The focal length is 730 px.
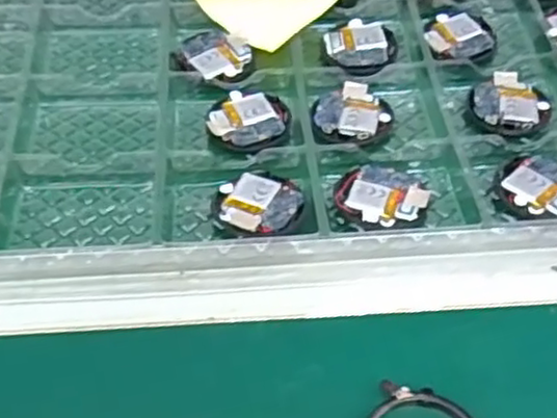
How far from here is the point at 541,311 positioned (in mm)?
304

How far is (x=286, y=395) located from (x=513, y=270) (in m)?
0.12

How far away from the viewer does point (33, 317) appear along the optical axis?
0.30 metres

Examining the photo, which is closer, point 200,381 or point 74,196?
point 200,381

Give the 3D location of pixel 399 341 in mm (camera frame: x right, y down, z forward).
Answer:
(49, 54, 292)

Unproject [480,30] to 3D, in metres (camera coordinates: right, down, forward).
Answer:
(0.117, -0.102, 0.419)

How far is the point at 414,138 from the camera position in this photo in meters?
0.37

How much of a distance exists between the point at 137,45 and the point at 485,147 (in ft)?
0.67

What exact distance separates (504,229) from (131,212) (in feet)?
0.56

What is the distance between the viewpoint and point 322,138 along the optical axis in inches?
14.39

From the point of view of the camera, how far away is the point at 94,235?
0.33 m

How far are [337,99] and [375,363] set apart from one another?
0.509ft

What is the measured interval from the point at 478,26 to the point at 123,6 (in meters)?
0.21

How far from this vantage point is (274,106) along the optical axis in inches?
14.90

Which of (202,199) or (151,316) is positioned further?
(202,199)

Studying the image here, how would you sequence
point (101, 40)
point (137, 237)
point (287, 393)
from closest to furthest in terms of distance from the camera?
1. point (287, 393)
2. point (137, 237)
3. point (101, 40)

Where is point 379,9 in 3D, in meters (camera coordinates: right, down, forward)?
(0.062, -0.121, 0.446)

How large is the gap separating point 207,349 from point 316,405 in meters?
0.05

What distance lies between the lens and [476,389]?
28.2 centimetres

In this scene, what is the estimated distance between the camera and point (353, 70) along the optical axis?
400mm

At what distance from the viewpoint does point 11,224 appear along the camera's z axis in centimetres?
32.8

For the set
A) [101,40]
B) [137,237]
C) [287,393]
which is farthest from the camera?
[101,40]

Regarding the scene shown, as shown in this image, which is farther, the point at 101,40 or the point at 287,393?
the point at 101,40
